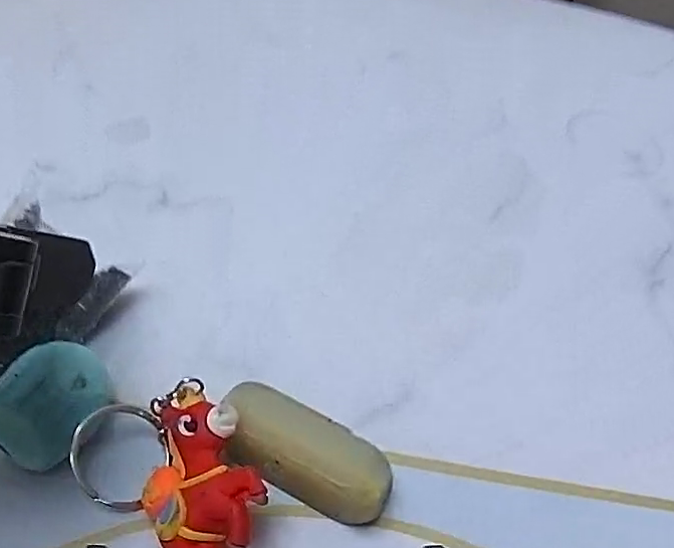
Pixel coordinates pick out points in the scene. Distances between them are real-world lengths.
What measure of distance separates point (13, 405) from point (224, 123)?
162 millimetres

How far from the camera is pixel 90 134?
0.308m

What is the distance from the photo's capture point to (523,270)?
0.259 metres

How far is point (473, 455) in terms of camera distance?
21.0cm

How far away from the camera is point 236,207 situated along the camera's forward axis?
0.907ft

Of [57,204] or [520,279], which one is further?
[57,204]

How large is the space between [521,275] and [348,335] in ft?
0.220

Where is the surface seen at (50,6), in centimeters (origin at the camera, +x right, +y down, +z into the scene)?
(-15.9, -15.8, 39.2)

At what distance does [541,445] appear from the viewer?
0.213 metres

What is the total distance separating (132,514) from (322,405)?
64 millimetres

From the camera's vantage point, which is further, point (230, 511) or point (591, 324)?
point (591, 324)

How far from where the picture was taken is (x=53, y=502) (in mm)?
196

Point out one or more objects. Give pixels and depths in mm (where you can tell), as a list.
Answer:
- bag [97, 301]
- red horse keychain [198, 497]: 177 mm

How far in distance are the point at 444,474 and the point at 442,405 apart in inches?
0.89

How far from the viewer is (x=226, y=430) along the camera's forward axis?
0.185 m

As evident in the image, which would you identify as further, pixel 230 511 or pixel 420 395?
pixel 420 395

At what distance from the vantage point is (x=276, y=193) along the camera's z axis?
0.926ft

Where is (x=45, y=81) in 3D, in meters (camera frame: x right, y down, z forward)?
(-0.137, -0.096, 0.337)
